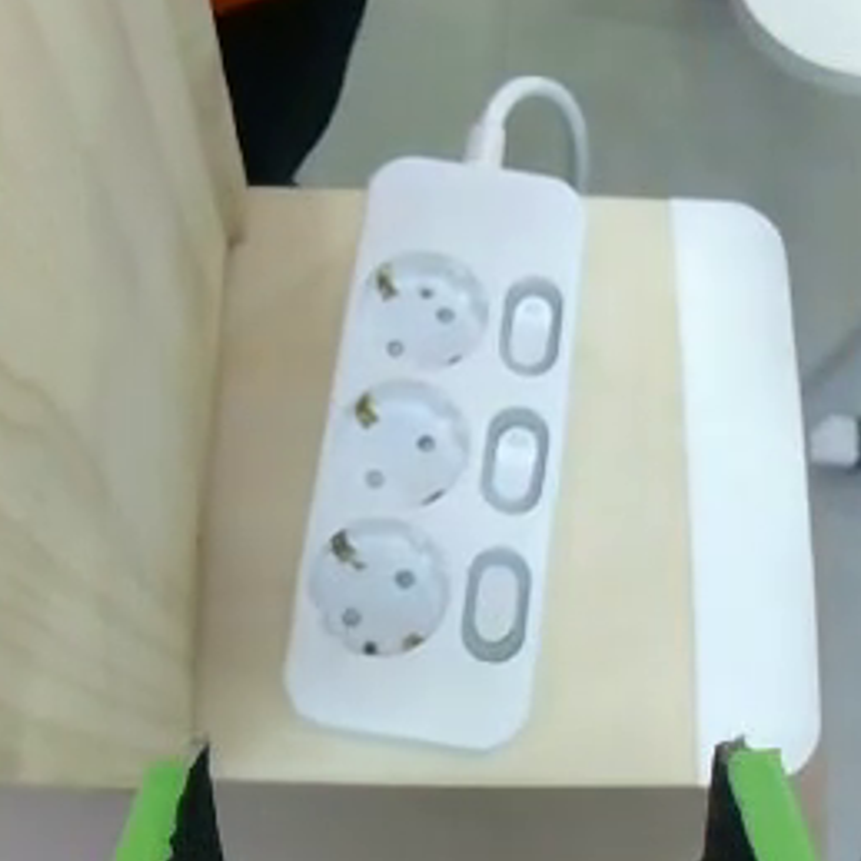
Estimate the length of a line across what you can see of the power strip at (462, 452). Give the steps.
Actual size ≈ 6.8 cm
Opposite edges: (325, 435), (559, 465)
Apparent size = √((559 − 325)² + (465 − 435)²) = 236 px
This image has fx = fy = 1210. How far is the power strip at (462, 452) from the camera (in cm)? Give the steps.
Depth = focal length × actual size ÷ apparent size = 1210 × 6.8 ÷ 236 = 34.9 cm
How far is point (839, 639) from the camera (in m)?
1.332
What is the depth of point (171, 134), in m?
0.284
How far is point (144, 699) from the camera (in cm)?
29.3
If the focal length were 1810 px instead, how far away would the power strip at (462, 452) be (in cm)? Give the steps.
Depth = focal length × actual size ÷ apparent size = 1810 × 6.8 ÷ 236 = 52.2 cm
